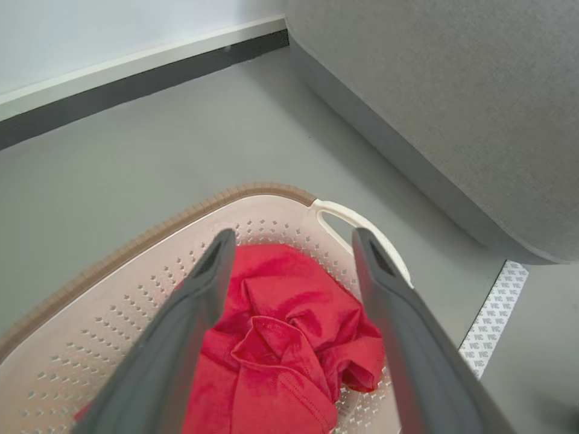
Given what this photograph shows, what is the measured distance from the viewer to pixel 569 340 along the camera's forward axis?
402 millimetres

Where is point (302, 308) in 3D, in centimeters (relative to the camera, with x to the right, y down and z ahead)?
(1.0, 7.2, 22.5)

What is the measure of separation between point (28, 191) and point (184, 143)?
0.203 meters

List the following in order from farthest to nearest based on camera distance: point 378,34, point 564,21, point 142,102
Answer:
point 142,102 → point 378,34 → point 564,21

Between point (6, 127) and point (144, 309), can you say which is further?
point (6, 127)

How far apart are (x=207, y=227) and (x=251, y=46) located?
454 mm

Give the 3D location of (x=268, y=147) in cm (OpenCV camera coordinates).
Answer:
(-3.4, -11.0, 47.6)

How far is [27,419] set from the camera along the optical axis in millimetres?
186

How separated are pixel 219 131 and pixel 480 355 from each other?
49.6cm

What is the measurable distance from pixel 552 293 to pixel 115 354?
60.0 centimetres

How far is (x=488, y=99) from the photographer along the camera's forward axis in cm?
29.5

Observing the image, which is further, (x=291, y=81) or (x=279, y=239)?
(x=291, y=81)

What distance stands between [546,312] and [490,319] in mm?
105

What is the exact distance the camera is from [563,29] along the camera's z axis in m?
0.246

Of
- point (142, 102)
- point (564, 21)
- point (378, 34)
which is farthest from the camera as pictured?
point (142, 102)

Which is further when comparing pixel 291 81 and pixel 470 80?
pixel 291 81

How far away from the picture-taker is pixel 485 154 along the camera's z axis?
32.0 cm

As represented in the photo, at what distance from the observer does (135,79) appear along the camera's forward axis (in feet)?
1.478

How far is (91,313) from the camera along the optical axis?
20.8 centimetres

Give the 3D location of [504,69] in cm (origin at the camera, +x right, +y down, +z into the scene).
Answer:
(20.5, -14.2, 27.7)

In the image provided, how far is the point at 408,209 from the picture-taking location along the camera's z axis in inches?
18.04

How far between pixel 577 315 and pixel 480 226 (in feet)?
0.839

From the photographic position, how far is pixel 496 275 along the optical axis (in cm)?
42.1
